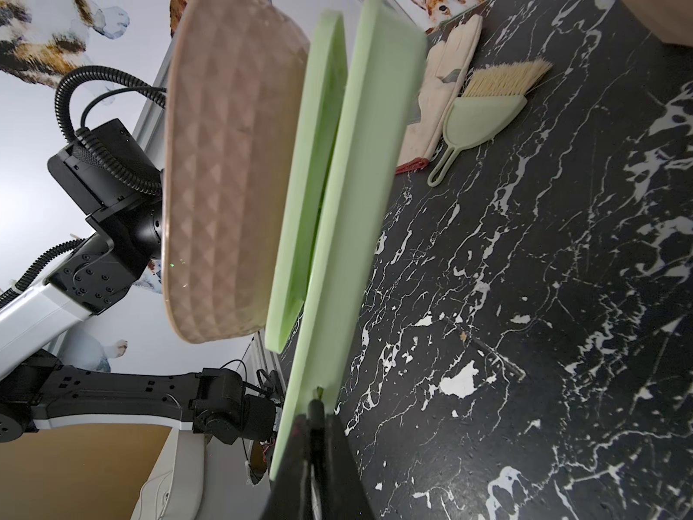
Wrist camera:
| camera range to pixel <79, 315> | 27.4 cm |
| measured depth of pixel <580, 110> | 29.4 cm |
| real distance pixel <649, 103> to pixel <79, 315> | 53.7 cm |
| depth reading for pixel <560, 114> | 30.9 cm |
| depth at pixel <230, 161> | 9.6 cm |
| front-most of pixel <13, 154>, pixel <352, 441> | Pixel <352, 441> |
